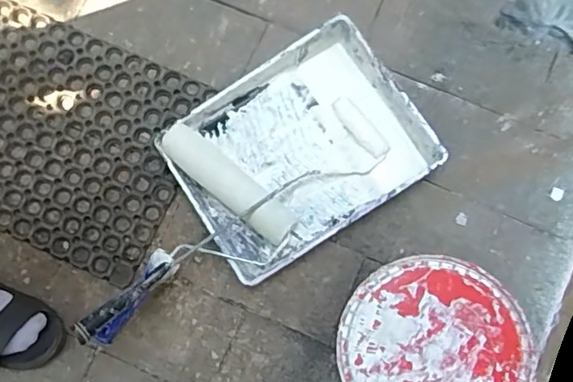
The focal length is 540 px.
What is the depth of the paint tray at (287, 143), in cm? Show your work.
Edge pixels: (198, 215), (397, 85)
Actual span ≈ 37.0 cm
Apparent span = sqrt((397 - 198)^2 + (215 - 85)^2) = 238 px
Distance from the camera = focal length * actual span / apparent span = 540 * 37.0 / 238 = 83.9 cm
